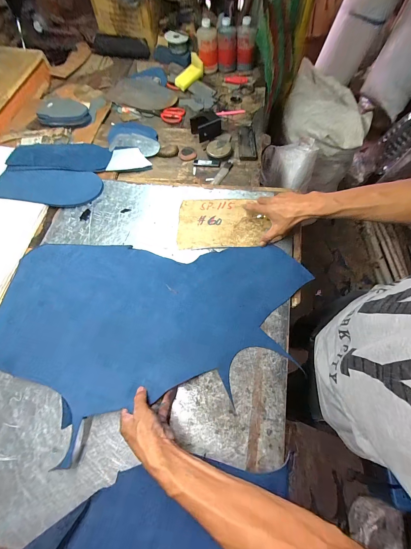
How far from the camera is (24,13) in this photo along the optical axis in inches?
43.22

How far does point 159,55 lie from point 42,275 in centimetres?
103.7

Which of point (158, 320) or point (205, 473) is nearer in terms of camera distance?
point (205, 473)

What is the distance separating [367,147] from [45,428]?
205.8cm

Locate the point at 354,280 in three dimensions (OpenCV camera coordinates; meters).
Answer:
(0.952, 0.031, 1.475)

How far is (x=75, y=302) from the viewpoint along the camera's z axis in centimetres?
55.6

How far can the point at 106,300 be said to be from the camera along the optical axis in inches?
21.80

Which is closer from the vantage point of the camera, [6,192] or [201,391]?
[201,391]

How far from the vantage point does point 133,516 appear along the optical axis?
40.4cm

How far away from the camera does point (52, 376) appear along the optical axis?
1.582ft

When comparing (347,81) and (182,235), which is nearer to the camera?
(182,235)

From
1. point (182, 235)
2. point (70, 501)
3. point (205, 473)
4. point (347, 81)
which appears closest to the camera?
point (205, 473)

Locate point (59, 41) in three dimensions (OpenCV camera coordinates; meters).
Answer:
(-0.638, -1.033, 1.057)

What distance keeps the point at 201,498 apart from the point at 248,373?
0.202 metres

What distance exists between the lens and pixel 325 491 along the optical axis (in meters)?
1.092

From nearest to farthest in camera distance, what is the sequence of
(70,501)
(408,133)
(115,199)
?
(70,501) → (115,199) → (408,133)

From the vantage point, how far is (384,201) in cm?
39.2

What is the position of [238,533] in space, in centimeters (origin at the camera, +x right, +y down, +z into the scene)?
(3.9, 28.5, 27.6)

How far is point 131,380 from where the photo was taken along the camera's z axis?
1.542 feet

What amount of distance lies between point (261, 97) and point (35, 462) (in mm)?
1222

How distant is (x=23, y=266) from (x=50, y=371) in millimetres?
281

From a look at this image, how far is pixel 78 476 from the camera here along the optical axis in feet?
1.428

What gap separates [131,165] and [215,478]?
783mm
